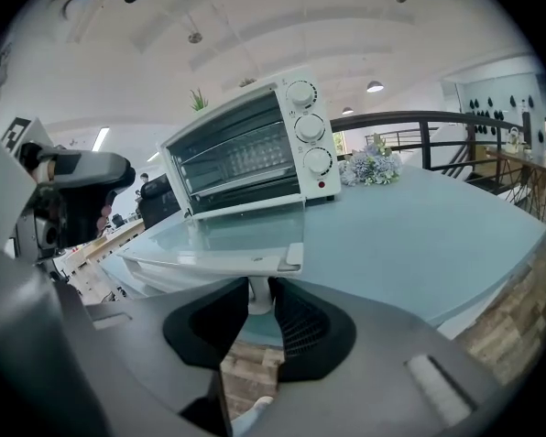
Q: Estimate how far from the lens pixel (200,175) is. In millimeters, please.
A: 410 mm
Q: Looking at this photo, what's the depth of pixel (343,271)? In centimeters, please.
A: 13.2 cm
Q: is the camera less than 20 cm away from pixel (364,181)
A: No
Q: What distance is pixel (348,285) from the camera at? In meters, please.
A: 0.116 m
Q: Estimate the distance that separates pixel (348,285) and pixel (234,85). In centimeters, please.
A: 485.9 cm
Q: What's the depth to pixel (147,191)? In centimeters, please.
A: 99.0 cm
